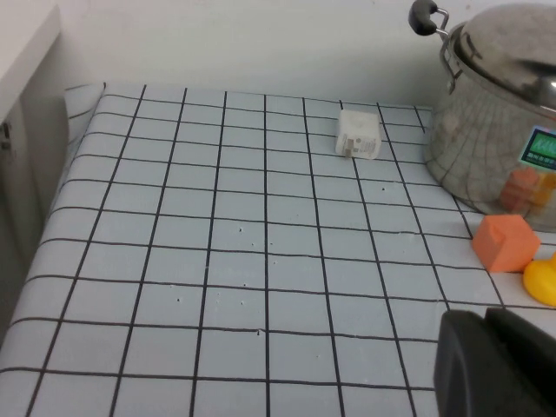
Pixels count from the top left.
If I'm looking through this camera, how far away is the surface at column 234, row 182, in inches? 20.4 inches.
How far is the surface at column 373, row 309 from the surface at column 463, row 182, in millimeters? 192 millimeters.
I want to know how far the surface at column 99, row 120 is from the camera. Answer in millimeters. 582 millimeters.
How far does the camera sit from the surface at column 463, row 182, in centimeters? 52.4 centimeters.
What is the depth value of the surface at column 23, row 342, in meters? 0.351 meters.
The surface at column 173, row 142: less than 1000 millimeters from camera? Yes.
